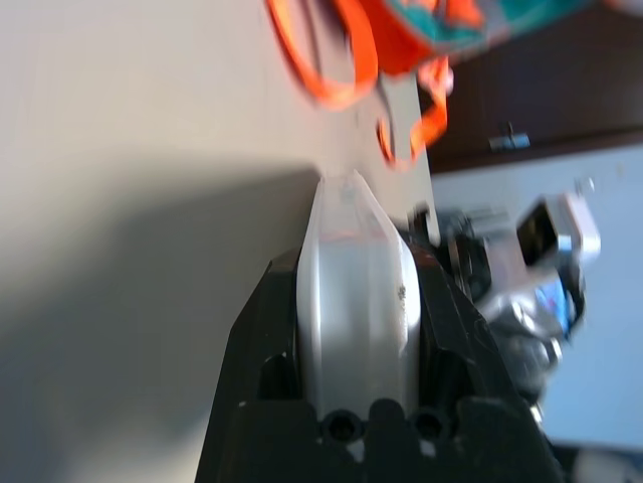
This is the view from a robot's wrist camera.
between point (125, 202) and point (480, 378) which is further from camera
point (125, 202)
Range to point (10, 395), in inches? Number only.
3.6
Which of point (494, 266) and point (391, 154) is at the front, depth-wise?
point (494, 266)
